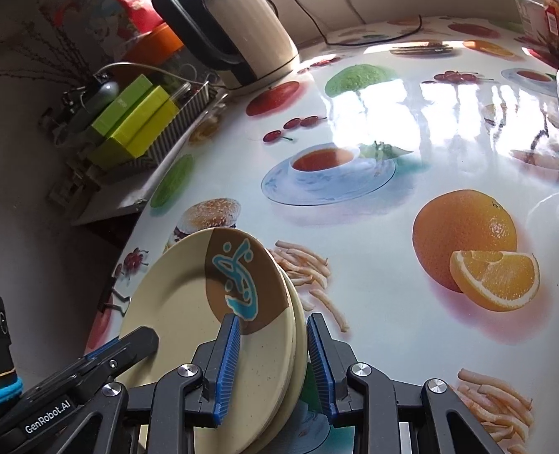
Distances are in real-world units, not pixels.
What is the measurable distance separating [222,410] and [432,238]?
0.420 feet

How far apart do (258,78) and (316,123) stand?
0.193 m

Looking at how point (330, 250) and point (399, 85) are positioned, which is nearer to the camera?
point (330, 250)

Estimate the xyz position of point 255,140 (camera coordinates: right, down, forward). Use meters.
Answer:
(-0.026, -0.095, 0.270)

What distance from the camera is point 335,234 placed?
155 mm

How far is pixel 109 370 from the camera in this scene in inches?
4.21

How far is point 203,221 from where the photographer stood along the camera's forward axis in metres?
0.233

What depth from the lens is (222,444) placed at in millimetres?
79

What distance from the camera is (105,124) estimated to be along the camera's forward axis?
1.229ft

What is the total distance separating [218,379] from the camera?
7.0 centimetres

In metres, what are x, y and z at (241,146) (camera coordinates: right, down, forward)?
(-0.041, -0.091, 0.276)

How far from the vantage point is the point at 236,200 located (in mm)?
224

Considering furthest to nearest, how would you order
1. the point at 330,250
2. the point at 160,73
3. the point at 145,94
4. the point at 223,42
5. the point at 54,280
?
the point at 54,280, the point at 160,73, the point at 145,94, the point at 223,42, the point at 330,250

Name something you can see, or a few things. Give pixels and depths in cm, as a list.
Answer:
- electric kettle [238, 34]: 29.6 cm

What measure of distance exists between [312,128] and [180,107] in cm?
37.2

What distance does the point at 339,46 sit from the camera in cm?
34.9

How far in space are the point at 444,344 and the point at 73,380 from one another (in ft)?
0.578

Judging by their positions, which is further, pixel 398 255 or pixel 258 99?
pixel 258 99
